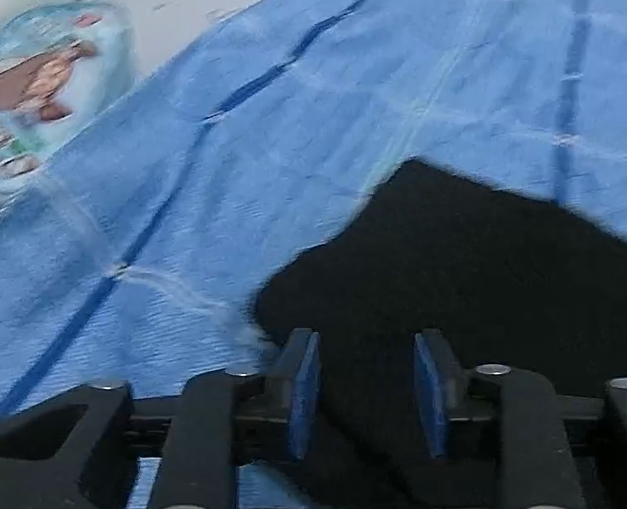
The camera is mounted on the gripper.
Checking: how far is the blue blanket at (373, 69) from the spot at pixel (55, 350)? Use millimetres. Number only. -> 303
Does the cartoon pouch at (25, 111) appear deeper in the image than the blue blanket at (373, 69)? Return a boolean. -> False
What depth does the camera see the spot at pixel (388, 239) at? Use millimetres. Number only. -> 275
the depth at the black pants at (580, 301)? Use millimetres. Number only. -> 260
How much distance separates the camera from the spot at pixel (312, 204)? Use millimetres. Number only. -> 338
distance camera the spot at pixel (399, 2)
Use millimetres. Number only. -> 535
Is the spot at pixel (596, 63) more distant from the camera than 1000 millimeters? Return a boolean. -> False
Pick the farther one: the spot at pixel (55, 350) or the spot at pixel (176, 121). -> spot at pixel (176, 121)
